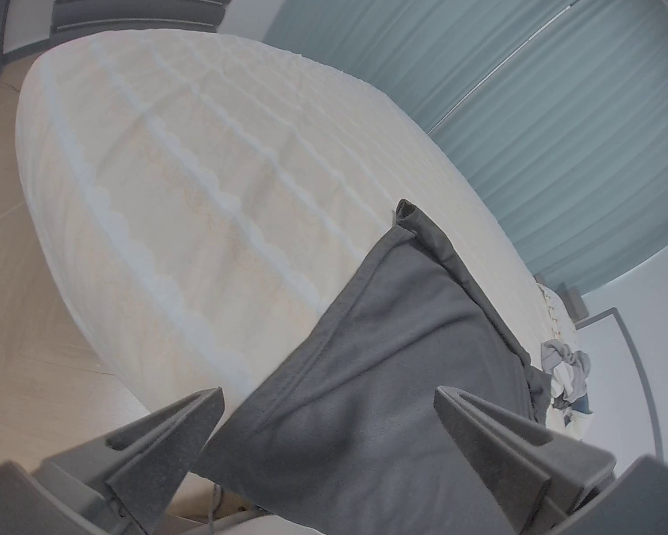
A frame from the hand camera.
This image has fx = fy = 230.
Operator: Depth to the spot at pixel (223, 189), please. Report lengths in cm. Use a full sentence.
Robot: Seen from the camera, the spot at pixel (223, 189) lies at a depth of 16.5 cm.
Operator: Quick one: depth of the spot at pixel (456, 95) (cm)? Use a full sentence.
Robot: The spot at pixel (456, 95) has a depth from the camera of 115.9 cm.
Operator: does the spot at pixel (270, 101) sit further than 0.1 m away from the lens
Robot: yes
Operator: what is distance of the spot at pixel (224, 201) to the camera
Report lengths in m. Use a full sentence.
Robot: Looking through the camera, the spot at pixel (224, 201) is about 0.161 m away.
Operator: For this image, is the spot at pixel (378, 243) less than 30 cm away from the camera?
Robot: yes
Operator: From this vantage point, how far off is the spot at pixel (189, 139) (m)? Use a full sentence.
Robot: Along the camera's viewing axis, the spot at pixel (189, 139) is 0.166 m out.
